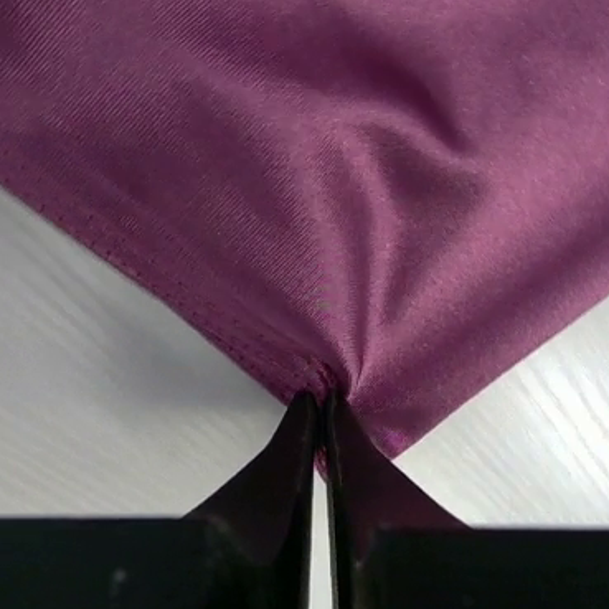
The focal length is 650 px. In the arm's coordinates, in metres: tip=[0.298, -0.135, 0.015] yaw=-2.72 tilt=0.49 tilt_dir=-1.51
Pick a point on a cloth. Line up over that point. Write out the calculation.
Cloth: at (383, 152)
Spot straight below the gripper: (313, 399)
Error right in the image ≈ 0.015 m
Error up in the image ≈ 0.057 m
Image right, in the arm's axes = (cos(yaw), sin(yaw)) = (cos(-2.72), sin(-2.72)) = (-0.912, -0.409)
Image up, in the arm's axes = (-sin(yaw), cos(yaw)) = (0.409, -0.912)
Move = error right × image right + error up × image up = 0.015 × (-0.912, -0.409) + 0.057 × (0.409, -0.912) = (0.010, -0.058) m
Target = tip + move = (0.298, -0.135) + (0.010, -0.058) = (0.308, -0.193) m
Length of the move = √(0.010² + (-0.058)²) = 0.059 m
Lined up already (within 0.02 m)? 0.059 ≥ 0.02, so no
